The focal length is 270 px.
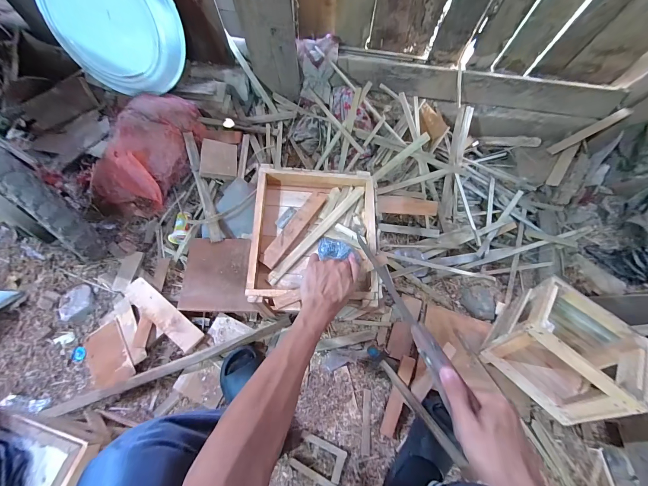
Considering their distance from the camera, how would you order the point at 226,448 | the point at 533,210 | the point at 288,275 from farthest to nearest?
1. the point at 533,210
2. the point at 288,275
3. the point at 226,448

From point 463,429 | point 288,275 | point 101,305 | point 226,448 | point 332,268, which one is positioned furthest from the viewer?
point 101,305

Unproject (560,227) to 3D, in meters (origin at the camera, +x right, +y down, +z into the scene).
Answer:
(0.741, -0.048, 0.859)

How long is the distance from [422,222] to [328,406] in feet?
1.973

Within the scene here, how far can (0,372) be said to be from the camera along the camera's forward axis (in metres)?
0.710

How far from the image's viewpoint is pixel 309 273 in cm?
45.5

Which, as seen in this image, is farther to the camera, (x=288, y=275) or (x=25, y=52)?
(x=25, y=52)

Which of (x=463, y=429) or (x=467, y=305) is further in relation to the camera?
(x=467, y=305)

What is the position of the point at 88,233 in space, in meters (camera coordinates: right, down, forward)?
(-0.585, -0.024, 0.681)

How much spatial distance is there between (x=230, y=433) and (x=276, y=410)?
52mm

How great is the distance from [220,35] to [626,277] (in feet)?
4.517

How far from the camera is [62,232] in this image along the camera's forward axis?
0.633 meters

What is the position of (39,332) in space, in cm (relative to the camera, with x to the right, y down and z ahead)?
(-77.7, 24.4, 74.9)

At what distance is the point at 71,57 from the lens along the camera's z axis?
2.719 feet

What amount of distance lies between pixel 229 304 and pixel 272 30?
80.9 cm

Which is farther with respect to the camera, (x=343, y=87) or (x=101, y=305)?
(x=343, y=87)

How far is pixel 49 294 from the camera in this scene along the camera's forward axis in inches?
30.02

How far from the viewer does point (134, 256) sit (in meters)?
0.806

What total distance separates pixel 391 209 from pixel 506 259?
381mm

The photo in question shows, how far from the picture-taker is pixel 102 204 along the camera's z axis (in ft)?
2.838

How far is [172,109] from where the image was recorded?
2.836ft

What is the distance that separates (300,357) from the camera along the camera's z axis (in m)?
0.338

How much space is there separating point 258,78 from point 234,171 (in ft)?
1.217
